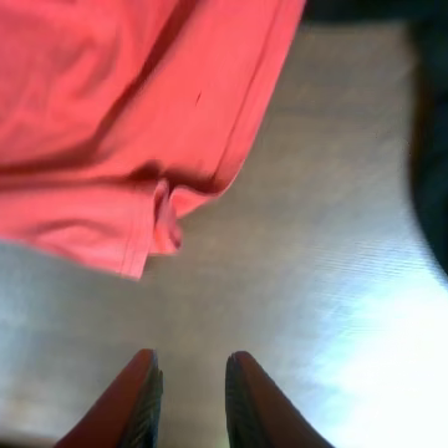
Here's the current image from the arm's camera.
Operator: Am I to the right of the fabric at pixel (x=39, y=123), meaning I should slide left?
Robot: yes
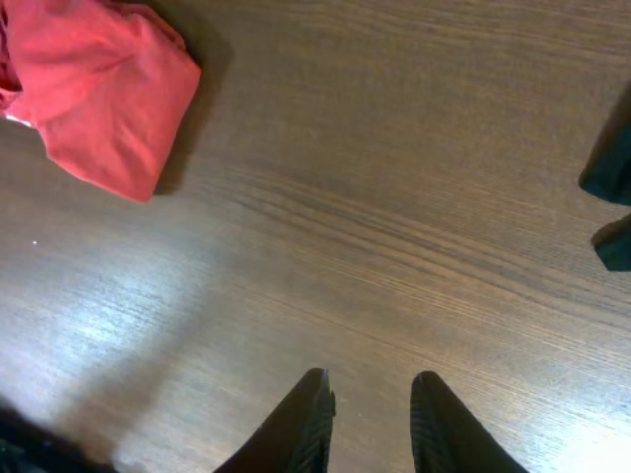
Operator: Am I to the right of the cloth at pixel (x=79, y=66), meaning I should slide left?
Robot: yes
